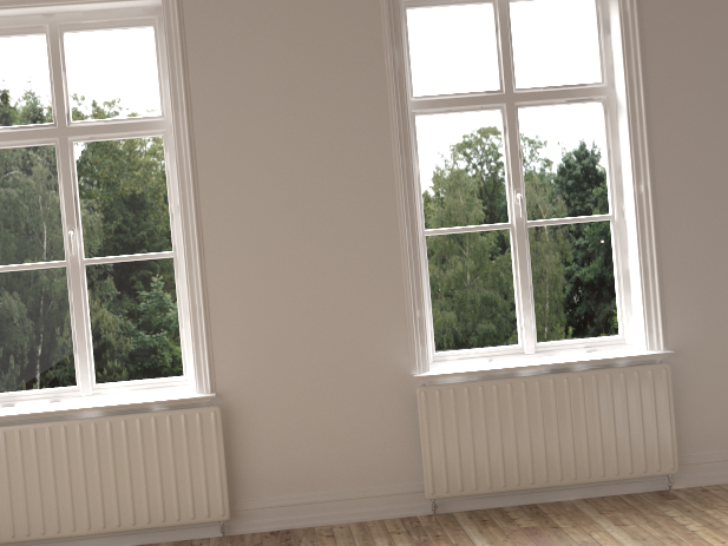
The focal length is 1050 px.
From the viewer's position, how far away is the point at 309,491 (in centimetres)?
493

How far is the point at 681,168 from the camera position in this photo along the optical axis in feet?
16.6

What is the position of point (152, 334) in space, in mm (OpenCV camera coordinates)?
(-1022, 297, 5034)

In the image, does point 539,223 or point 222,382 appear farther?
point 539,223

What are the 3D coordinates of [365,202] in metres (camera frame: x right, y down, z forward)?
(0.00, -0.33, 4.91)

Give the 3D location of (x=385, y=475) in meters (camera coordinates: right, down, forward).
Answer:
(0.10, 0.96, 4.96)

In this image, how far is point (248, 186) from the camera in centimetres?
485

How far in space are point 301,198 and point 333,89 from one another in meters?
0.53

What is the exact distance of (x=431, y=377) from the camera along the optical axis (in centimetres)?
491

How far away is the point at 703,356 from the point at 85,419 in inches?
116

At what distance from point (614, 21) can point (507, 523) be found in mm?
2446

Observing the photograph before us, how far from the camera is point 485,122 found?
17.0 feet

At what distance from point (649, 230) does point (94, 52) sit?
280 cm

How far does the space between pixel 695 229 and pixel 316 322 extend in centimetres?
188

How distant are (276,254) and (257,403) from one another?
71 centimetres

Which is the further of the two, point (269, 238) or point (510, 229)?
point (510, 229)

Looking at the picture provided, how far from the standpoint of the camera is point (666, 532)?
443cm

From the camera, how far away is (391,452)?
4962mm

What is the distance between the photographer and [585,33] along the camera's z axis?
5.22 meters

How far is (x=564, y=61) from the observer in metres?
5.21

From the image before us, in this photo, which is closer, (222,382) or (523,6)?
(222,382)
